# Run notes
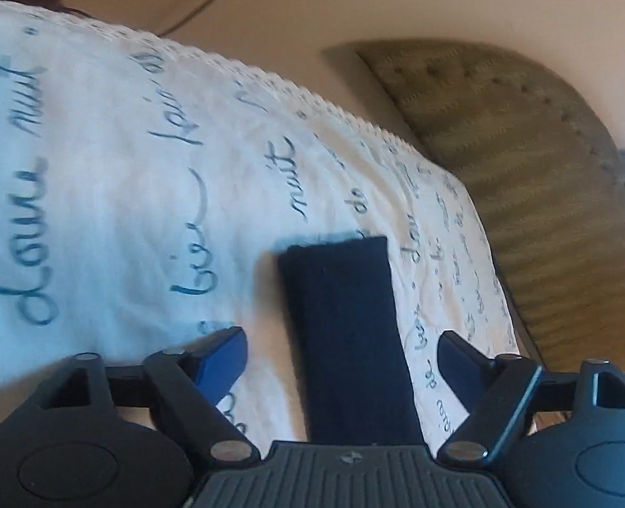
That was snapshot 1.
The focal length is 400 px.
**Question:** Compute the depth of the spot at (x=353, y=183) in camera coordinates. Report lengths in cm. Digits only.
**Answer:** 26

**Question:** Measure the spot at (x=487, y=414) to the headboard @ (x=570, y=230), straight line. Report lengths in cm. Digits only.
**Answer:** 76

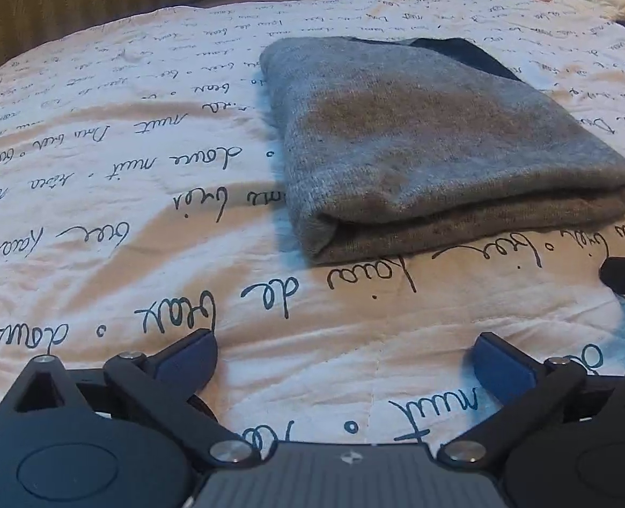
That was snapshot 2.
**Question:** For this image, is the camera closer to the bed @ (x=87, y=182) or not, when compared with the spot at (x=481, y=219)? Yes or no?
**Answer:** no

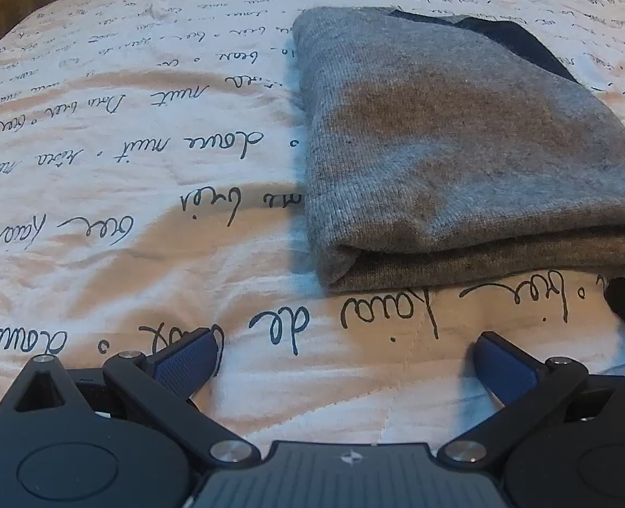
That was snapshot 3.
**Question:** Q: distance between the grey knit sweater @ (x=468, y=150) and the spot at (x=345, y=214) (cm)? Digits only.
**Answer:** 8

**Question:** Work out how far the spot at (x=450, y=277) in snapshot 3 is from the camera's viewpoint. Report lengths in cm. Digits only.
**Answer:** 15

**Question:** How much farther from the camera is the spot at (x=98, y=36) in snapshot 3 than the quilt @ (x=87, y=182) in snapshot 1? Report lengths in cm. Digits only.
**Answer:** 27

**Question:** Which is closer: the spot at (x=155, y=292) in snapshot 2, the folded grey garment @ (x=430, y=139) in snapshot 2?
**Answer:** spot at (x=155, y=292) in snapshot 2

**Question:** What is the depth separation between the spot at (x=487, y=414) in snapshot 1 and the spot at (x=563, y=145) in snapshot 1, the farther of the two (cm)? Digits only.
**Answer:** 47

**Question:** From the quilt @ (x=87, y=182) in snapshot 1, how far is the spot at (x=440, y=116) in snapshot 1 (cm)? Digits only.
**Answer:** 54

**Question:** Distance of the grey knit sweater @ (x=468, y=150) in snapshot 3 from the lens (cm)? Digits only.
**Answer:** 17

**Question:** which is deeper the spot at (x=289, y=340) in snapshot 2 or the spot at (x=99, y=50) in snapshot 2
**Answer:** spot at (x=99, y=50) in snapshot 2

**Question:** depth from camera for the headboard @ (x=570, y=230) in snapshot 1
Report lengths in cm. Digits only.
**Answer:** 66

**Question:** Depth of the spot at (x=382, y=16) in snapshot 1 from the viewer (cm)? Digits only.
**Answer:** 47

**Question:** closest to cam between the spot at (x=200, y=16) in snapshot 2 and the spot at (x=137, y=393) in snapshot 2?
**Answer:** spot at (x=137, y=393) in snapshot 2

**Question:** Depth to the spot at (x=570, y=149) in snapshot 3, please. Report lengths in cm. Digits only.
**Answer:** 18

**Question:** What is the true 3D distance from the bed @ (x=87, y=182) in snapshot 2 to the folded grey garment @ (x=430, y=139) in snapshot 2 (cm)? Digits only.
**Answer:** 21

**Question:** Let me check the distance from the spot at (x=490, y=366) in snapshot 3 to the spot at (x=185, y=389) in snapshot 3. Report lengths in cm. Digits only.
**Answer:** 10

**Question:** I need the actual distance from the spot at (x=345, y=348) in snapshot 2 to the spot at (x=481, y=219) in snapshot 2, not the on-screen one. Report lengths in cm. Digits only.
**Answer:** 9

